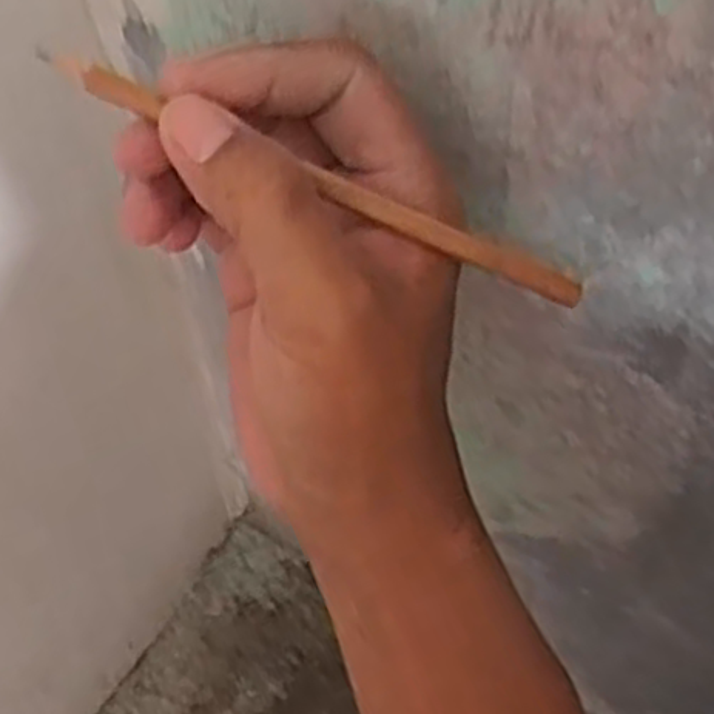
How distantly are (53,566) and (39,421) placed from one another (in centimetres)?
11.2

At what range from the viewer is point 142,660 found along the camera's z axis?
69.9 cm

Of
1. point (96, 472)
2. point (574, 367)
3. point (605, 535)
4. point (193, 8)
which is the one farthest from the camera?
point (96, 472)

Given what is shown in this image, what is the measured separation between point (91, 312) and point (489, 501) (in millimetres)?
206

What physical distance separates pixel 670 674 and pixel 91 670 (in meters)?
0.337

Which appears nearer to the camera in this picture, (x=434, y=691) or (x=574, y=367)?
(x=434, y=691)

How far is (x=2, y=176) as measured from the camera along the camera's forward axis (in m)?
0.374

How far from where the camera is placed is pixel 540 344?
1.245 ft

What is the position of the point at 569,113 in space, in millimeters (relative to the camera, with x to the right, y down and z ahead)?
(58, -66, 288)

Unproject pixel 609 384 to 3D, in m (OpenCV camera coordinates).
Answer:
(0.090, 0.010, 0.373)

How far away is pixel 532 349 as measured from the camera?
385 mm

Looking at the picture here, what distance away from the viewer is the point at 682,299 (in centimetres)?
31.9

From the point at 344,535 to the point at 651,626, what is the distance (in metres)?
0.262

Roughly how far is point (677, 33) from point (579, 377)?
0.156 meters

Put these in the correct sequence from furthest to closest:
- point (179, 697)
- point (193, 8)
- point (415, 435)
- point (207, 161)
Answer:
1. point (179, 697)
2. point (193, 8)
3. point (415, 435)
4. point (207, 161)

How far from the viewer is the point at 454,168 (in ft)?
1.080

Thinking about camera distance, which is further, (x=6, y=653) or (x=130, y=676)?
(x=130, y=676)

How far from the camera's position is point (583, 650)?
57.7 cm

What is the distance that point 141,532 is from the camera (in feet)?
1.990

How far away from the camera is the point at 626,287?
329 mm

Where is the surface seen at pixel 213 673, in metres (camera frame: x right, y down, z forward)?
(-0.097, 0.213, 0.701)

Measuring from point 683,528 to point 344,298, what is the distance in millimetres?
228

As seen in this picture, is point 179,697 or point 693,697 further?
point 179,697
